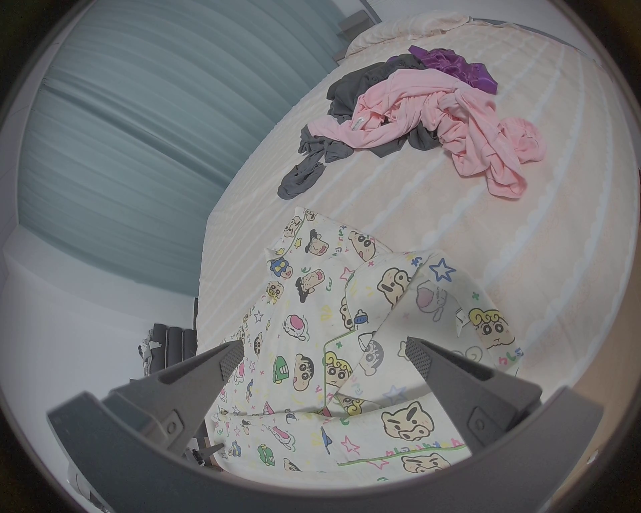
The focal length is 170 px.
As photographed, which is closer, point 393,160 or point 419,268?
point 419,268

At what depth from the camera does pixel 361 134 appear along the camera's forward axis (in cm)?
28.4

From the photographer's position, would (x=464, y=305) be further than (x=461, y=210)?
No

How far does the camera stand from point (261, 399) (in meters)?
0.249

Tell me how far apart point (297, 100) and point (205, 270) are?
1.399m

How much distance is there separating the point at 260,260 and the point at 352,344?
0.303 metres

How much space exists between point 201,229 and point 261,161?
3.879 ft

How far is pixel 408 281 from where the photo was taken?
6.57 inches

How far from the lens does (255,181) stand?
2.223 feet

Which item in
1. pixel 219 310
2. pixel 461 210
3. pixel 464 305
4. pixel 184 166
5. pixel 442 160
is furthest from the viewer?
pixel 184 166

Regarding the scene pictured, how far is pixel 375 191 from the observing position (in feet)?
0.864

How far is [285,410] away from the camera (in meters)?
0.212

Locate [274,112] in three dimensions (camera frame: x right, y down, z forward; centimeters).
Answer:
(-35.1, -112.2, 107.1)

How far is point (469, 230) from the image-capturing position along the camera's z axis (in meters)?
0.157

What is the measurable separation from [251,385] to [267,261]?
0.261 metres

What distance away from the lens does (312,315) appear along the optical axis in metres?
0.252

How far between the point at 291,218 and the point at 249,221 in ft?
0.785

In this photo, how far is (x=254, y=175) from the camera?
730mm

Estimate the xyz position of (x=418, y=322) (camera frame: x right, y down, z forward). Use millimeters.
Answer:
(106, 71, 163)

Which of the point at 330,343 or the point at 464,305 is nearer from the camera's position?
the point at 464,305

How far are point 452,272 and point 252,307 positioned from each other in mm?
355

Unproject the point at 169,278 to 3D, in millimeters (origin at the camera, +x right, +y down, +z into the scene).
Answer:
(-1794, 255, 1644)

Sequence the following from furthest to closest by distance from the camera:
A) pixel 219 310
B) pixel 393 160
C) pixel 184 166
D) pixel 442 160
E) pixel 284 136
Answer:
pixel 184 166 > pixel 284 136 > pixel 219 310 > pixel 393 160 > pixel 442 160
